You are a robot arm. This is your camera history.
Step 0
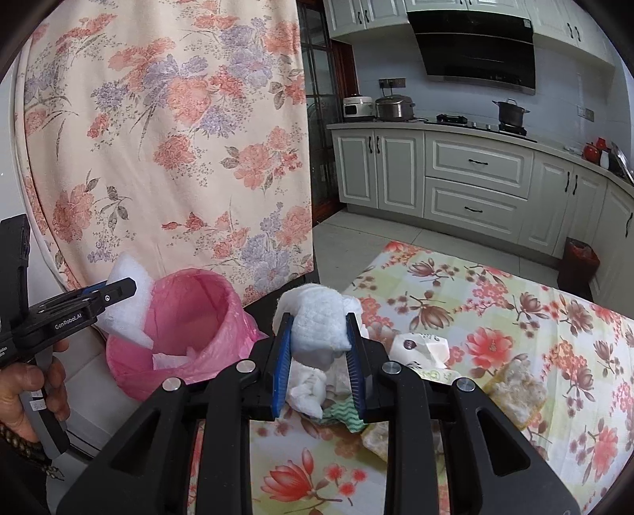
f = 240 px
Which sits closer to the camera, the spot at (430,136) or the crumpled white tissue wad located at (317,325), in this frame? crumpled white tissue wad located at (317,325)
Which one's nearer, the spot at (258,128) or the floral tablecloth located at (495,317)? floral tablecloth located at (495,317)
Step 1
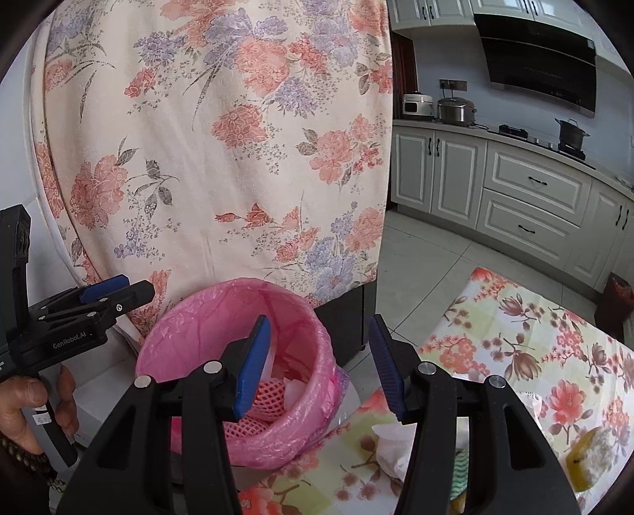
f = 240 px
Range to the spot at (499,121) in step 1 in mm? 1277
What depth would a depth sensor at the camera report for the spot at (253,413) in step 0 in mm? 64
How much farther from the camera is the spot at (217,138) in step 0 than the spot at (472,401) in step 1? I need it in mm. 390
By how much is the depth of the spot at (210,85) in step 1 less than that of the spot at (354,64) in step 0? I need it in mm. 1493
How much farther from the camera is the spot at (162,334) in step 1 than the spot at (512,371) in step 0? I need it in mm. 121
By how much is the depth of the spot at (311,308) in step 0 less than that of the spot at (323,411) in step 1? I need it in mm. 113
